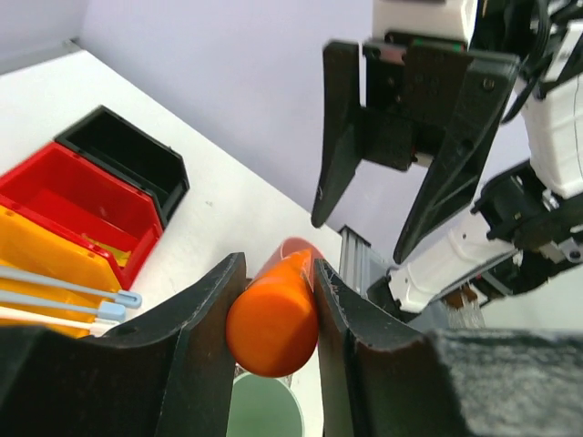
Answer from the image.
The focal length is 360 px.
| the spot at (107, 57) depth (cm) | 78 |
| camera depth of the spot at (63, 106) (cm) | 61 |
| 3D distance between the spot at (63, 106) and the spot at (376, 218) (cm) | 70 |
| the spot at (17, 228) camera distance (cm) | 37 |
